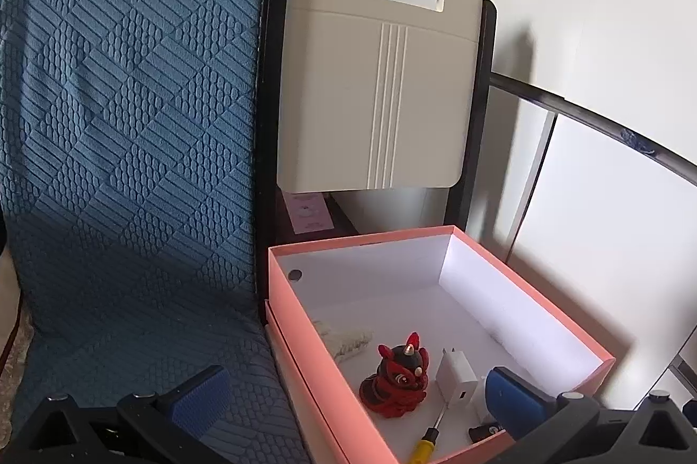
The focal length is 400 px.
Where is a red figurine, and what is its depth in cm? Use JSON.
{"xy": [390, 393], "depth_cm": 42.4}
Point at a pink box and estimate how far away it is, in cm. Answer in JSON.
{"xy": [432, 280], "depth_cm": 67.1}
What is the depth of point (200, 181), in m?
0.455
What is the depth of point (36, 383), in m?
0.371
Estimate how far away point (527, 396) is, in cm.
10.8
